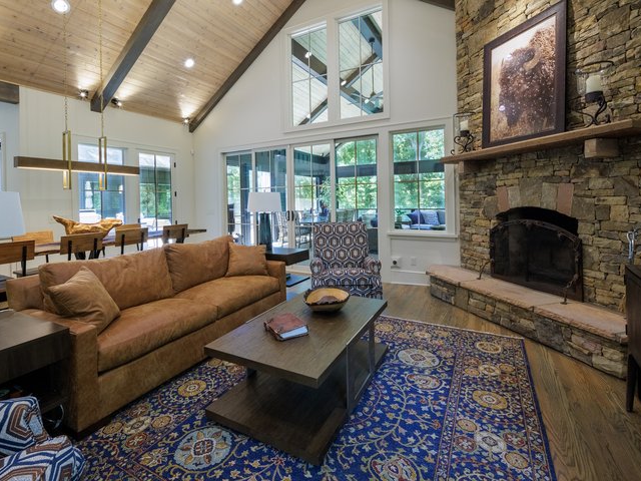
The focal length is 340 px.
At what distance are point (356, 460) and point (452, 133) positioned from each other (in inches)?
166

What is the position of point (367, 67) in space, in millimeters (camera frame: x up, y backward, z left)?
(2644, -5231, -708)

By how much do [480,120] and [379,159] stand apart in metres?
1.50

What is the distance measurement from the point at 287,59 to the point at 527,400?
5.85 m

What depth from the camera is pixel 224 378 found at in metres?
2.37

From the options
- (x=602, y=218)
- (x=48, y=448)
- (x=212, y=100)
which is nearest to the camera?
(x=48, y=448)

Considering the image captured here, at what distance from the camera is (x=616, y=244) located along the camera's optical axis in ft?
9.32

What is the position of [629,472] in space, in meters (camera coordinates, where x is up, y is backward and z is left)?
(-1.03, -1.56, -1.38)

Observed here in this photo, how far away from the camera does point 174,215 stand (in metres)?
6.72

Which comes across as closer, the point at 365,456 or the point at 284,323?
the point at 365,456

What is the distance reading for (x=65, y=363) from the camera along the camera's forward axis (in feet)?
5.68

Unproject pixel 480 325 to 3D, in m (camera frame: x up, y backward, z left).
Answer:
(-0.82, -3.36, -1.55)

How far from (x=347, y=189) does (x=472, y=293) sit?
2.54 metres

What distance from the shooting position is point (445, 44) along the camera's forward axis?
4.59 metres

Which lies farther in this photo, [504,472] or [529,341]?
[529,341]

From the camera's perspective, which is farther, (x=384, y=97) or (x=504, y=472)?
(x=384, y=97)

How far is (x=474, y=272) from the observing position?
4.24 m

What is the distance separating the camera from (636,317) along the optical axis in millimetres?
1918

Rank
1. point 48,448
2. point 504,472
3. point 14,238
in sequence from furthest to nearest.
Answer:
1. point 14,238
2. point 504,472
3. point 48,448

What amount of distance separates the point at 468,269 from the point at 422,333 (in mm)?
1613

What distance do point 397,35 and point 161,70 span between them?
12.2 ft

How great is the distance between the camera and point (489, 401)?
209cm

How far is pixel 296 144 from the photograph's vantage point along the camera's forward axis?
5830 mm
